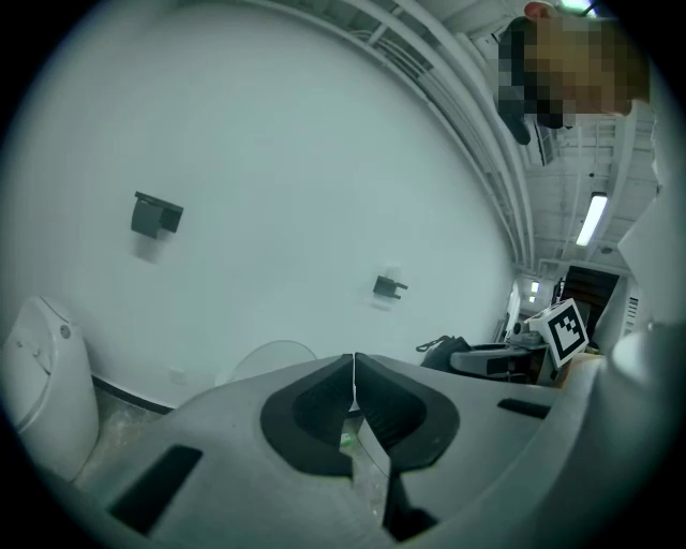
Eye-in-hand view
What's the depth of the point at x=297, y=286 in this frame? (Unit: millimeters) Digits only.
711
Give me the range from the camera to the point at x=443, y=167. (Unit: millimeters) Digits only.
1078
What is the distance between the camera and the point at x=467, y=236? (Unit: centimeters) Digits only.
138.4
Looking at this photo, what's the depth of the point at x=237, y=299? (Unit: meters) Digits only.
0.592
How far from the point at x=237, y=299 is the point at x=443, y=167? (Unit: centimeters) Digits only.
164.7
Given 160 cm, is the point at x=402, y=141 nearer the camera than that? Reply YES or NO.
YES.
